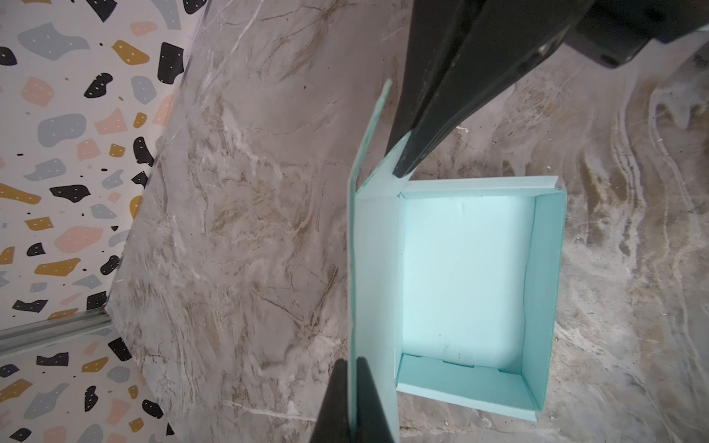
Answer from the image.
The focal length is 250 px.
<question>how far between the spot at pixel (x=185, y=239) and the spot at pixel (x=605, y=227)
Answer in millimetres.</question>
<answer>504 mm</answer>
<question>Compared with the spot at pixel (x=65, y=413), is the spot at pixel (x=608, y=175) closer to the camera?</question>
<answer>Yep</answer>
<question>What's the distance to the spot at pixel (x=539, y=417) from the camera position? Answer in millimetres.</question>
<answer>206 mm</answer>
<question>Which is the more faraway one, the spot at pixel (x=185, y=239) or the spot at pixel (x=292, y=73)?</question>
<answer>The spot at pixel (x=185, y=239)</answer>
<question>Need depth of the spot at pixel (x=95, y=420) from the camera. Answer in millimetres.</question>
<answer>443 mm</answer>
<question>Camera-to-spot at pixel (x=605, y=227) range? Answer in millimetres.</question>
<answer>184 mm</answer>
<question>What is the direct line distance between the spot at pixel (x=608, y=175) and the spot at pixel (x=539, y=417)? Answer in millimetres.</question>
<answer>186 mm</answer>
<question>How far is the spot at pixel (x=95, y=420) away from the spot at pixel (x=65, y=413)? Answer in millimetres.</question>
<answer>46 mm</answer>
